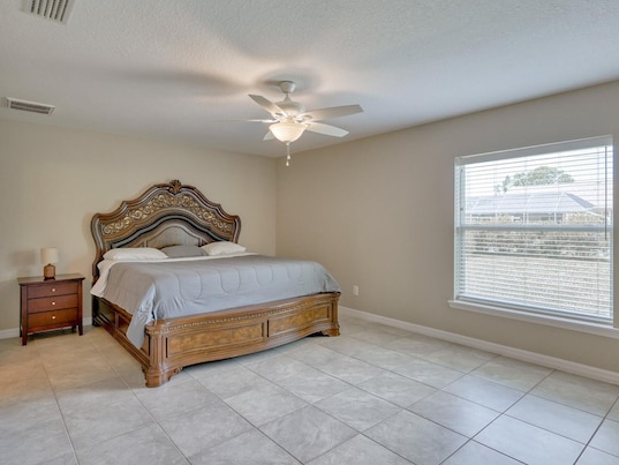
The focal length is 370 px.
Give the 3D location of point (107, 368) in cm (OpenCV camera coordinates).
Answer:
(-178, 120, 332)

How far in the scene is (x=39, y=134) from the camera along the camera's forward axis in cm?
443

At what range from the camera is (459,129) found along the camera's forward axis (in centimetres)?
403

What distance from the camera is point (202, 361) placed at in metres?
3.30

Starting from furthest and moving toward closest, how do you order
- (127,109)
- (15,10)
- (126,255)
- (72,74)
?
1. (126,255)
2. (127,109)
3. (72,74)
4. (15,10)

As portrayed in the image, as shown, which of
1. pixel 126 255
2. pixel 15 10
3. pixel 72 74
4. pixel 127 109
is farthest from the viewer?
pixel 126 255

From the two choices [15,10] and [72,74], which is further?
[72,74]

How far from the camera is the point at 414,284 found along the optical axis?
4.51 meters

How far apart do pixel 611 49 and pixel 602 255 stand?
64.4 inches

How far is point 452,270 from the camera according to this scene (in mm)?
4125

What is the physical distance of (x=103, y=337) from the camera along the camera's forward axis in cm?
420

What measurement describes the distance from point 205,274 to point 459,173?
114 inches

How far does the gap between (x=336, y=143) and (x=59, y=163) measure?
3.56 metres

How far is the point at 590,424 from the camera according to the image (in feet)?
7.96

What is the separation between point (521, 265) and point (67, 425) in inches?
155

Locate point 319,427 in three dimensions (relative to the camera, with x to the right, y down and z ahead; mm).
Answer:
(67, 1245, 2386)

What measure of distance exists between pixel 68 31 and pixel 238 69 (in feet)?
3.51

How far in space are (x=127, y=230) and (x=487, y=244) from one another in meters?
4.43

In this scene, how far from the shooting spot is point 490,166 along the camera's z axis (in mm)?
3855

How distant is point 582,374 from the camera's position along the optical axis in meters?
3.20

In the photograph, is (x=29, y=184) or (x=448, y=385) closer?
(x=448, y=385)

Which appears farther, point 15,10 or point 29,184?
point 29,184

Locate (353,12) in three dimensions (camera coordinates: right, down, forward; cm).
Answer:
(24, -123, 207)
